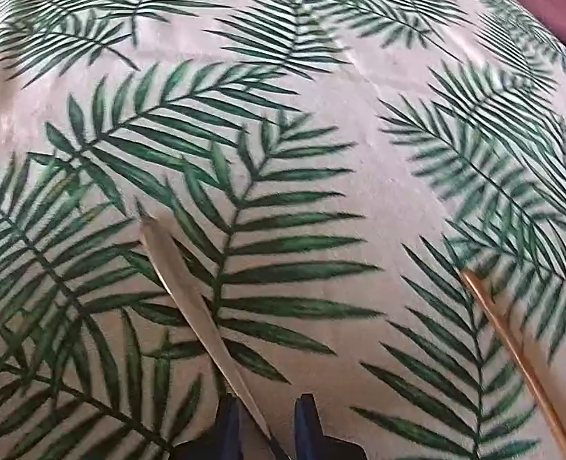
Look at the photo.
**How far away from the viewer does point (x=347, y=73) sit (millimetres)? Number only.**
224

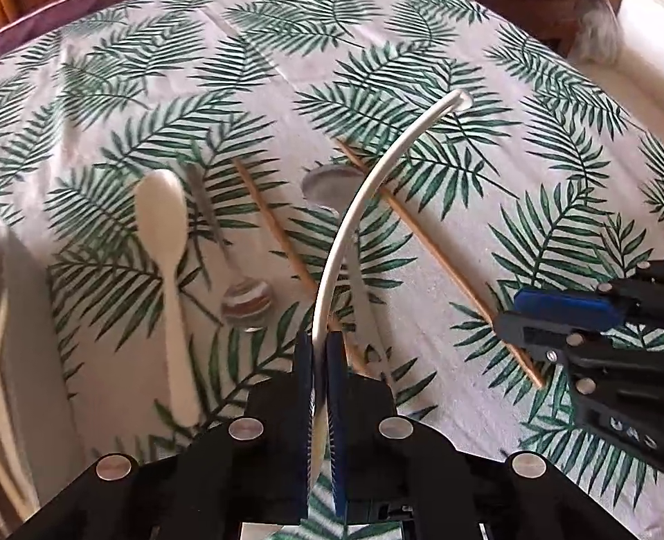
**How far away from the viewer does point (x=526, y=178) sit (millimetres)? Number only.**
277

